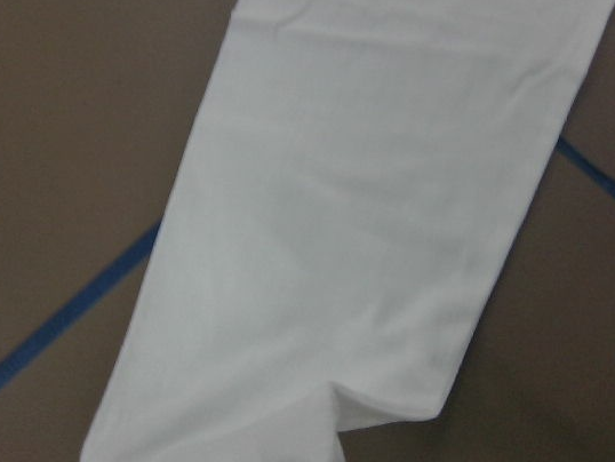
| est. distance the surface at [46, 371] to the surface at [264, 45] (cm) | 19.9 |
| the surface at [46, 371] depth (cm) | 24.6 |
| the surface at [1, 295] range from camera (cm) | 25.6 |
